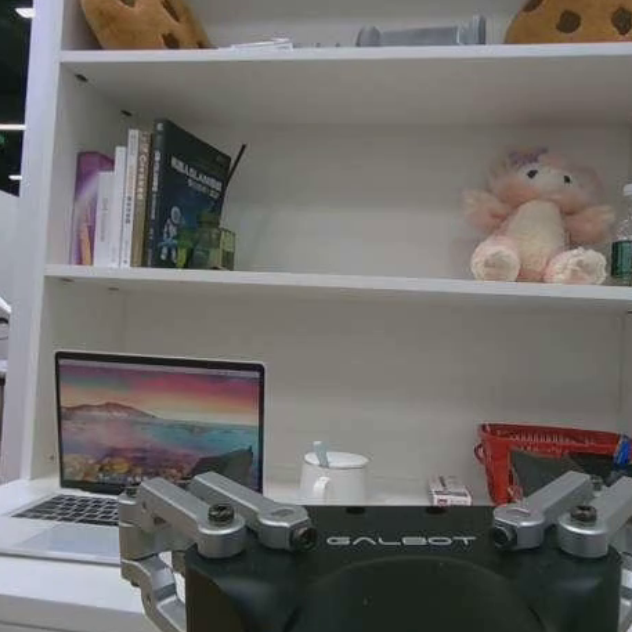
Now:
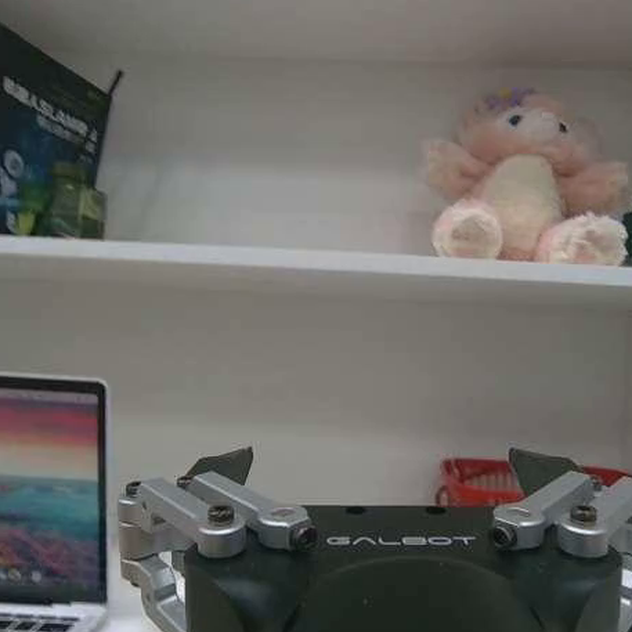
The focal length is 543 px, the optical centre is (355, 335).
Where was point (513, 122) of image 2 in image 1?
[531, 175]
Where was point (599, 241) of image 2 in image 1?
[586, 267]
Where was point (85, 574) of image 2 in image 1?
[249, 485]
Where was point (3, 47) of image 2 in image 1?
[171, 137]
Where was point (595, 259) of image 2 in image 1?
[584, 279]
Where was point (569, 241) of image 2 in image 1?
[566, 267]
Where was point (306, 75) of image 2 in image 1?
[375, 137]
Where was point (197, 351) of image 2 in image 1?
[296, 345]
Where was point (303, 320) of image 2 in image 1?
[375, 321]
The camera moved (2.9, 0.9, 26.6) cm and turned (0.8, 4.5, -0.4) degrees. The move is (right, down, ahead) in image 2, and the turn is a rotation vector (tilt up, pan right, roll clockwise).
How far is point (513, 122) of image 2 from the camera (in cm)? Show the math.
Same point in image 1: (531, 175)
Lens distortion: small
Without the rotation = (531, 175) rotated by (-0.8, -4.5, 0.4) degrees = (485, 188)
Parallax in y = 188 - 122 = 66 px
Pixels from centre = 188 - 335 = -147 px
Depth = (focal length * move down - pixels from centre * move ahead) / parallax = (543 * 0.9 - (-147) * 26.6) / 66 = (488.7 - (-3910.2)) / 66 = 4398.9 / 66 = 66.6 cm
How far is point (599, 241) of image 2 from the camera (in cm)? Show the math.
Same point in image 1: (586, 267)
Lens distortion: small
Without the rotation = (586, 267) rotated by (-0.8, -4.5, 0.4) degrees = (537, 278)
Parallax in x = 537 - 599 = -62 px
Pixels from centre = 537 - 355 = 182 px
Depth = (focal length * move right - pixels from centre * move ahead) / parallax = (543 * 2.9 - 182 * 26.6) / (-62) = (1574.7 - 4841.2) / (-62) = -3266.5 / (-62) = 52.7 cm
